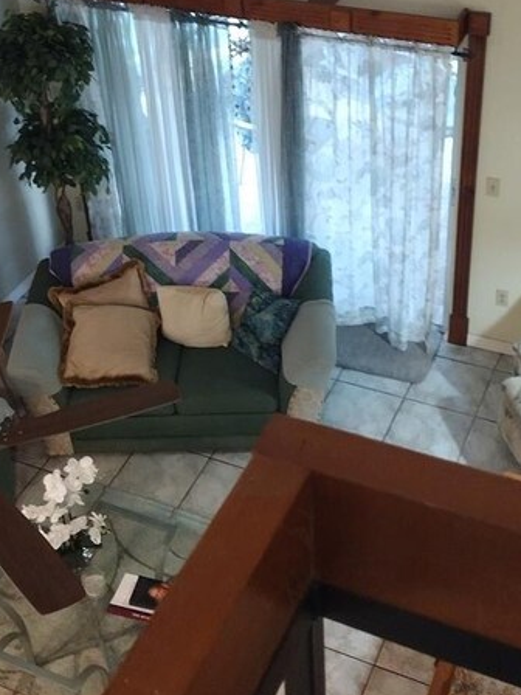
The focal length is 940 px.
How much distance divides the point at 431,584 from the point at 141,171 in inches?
194

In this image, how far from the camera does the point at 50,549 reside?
7.24ft

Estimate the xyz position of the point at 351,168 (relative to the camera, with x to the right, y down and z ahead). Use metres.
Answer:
(0.48, -0.94, 4.89)

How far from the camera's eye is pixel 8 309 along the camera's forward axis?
111 inches

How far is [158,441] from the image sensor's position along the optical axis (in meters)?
4.73

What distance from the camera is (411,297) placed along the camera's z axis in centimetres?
515

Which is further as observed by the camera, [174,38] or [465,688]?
[174,38]

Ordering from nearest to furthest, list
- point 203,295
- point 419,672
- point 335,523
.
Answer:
point 335,523, point 419,672, point 203,295

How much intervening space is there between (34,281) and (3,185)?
897 mm

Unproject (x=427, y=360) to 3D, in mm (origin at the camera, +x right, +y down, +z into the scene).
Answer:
(919, 66, 5256)

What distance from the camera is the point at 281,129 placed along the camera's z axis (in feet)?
15.9

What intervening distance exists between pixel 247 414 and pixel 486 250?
1.55 meters

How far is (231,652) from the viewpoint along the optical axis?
2.12ft

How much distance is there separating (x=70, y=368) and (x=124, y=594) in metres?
1.22

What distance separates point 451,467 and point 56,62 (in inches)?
172

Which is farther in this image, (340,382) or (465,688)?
(340,382)

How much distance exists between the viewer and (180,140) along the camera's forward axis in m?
5.18

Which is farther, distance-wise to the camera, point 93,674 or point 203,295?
point 203,295

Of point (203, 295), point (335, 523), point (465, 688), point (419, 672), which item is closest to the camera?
point (335, 523)

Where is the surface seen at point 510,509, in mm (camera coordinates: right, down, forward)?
(174, 111, 674)

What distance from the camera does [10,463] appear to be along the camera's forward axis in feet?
15.1

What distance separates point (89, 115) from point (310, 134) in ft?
3.97

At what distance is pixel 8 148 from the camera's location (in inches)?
201
